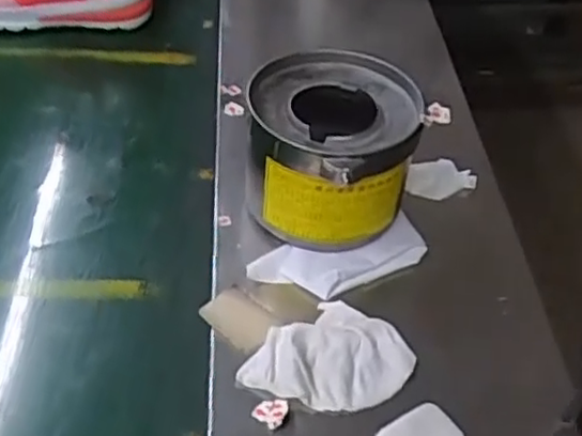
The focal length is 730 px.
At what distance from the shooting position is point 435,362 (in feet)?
1.837

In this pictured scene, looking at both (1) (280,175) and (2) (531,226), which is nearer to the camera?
(1) (280,175)

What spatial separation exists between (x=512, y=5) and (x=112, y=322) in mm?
1587

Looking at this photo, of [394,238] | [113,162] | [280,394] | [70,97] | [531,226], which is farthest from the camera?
[531,226]

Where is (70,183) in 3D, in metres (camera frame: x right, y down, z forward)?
(-0.214, -0.034, 0.695)

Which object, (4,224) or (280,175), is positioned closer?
(280,175)

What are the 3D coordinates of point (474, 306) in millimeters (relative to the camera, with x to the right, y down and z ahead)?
(148, 71, 603)

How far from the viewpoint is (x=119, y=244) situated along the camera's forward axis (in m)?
0.659

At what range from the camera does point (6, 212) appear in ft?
2.223

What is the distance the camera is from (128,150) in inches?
29.44

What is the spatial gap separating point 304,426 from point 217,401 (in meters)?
0.064

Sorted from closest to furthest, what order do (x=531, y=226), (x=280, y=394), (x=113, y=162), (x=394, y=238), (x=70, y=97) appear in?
(x=280, y=394)
(x=394, y=238)
(x=113, y=162)
(x=70, y=97)
(x=531, y=226)

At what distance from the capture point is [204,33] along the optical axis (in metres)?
0.911

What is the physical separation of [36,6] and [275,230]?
44.6cm

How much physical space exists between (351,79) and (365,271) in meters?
0.166

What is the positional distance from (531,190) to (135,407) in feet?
4.712

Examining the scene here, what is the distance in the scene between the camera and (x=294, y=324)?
0.549m

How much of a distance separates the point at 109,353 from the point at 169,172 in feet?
0.664

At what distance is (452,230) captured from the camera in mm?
670

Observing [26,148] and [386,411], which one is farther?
[26,148]

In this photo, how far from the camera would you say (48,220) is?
65.9 centimetres

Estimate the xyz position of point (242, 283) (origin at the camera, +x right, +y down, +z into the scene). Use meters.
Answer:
(-0.039, 0.053, 0.586)

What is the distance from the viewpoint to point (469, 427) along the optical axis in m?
0.520
